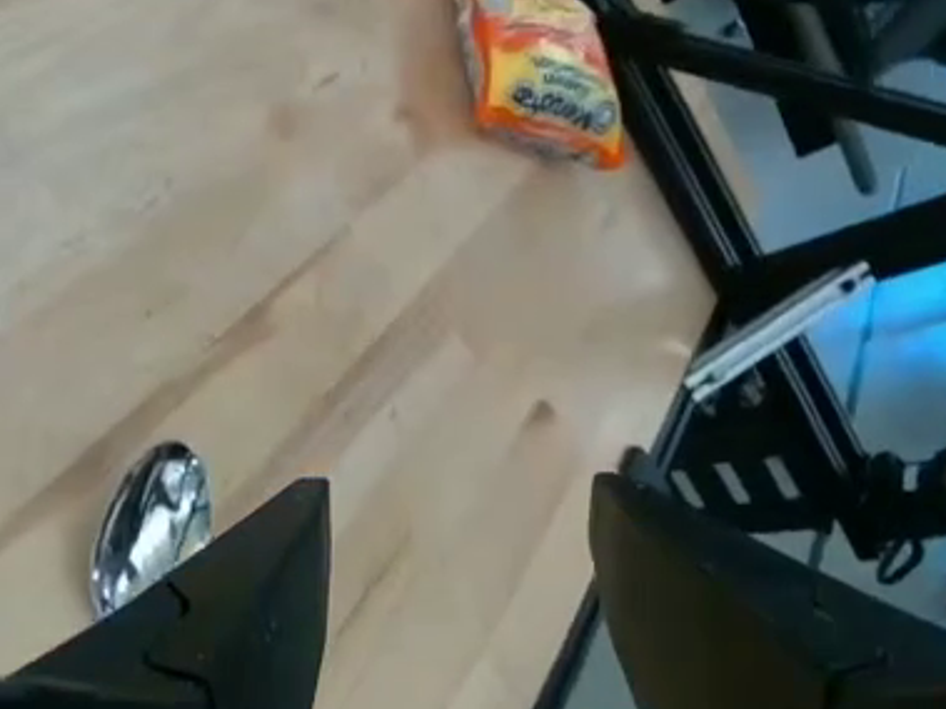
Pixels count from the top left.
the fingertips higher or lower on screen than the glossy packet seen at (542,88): lower
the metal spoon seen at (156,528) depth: 25.3 cm
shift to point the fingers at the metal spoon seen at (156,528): left 8.1 cm, down 8.0 cm
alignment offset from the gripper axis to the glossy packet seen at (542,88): right 8.0 cm, up 4.4 cm
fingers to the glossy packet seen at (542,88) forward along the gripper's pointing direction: 38.7 cm
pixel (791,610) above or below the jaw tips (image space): below
